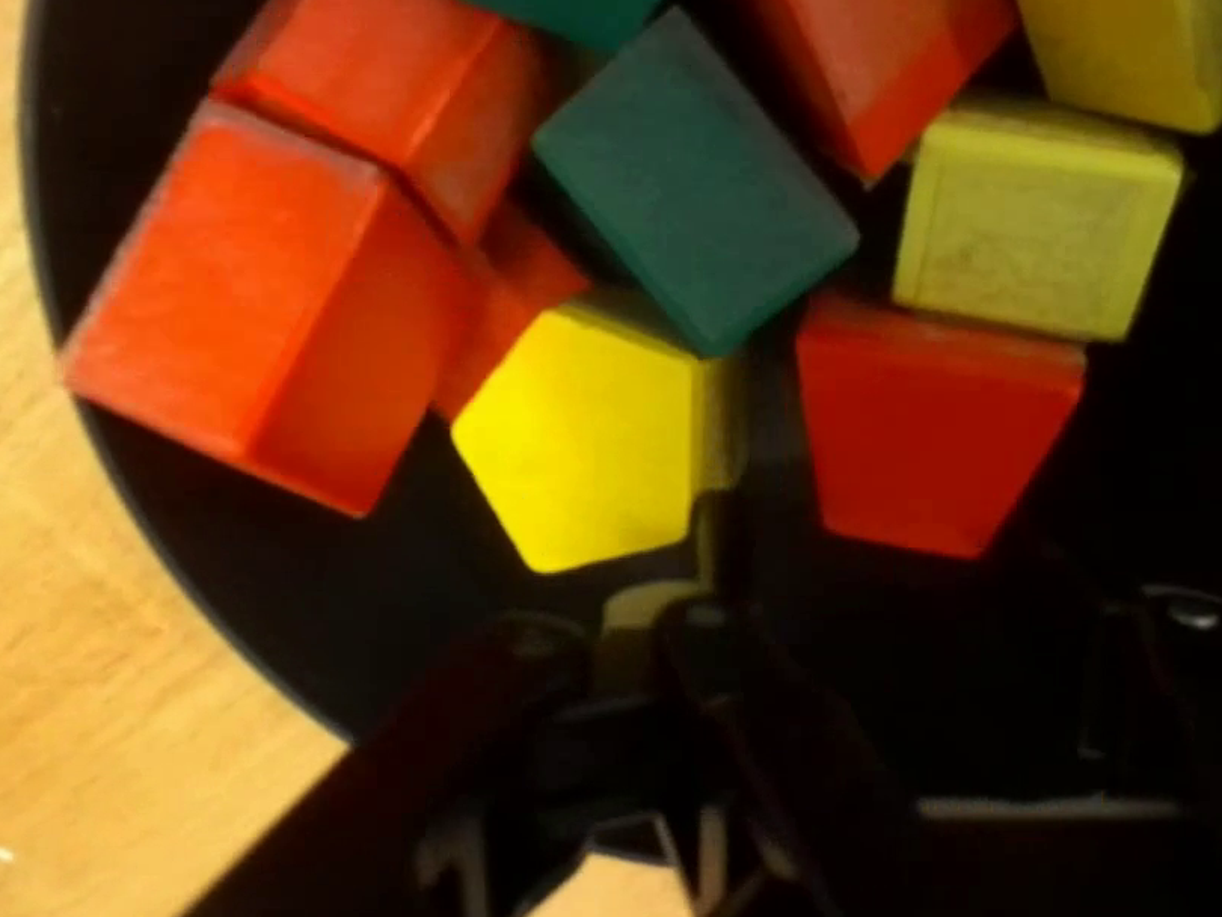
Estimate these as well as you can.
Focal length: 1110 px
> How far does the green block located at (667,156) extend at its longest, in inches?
1.5
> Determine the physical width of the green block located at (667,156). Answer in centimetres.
2.6
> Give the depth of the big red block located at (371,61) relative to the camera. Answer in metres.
0.126
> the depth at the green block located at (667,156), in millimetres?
143
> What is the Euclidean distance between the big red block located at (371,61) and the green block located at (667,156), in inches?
1.5
